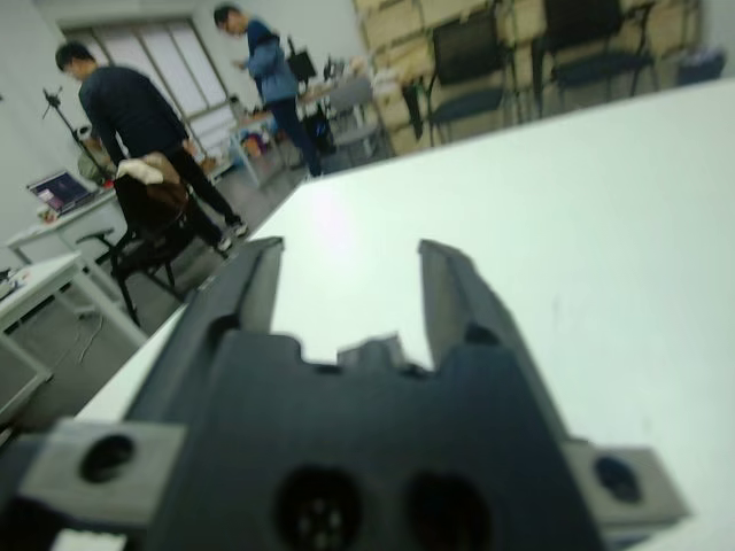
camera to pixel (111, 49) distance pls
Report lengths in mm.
About 3706 mm.
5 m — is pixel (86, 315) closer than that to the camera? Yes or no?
Yes.
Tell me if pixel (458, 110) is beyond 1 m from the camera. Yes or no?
Yes.
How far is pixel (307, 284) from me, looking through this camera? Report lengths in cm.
About 44.3 cm.
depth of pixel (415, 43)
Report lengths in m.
About 2.440 m.
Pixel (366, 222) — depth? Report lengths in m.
About 0.516 m.
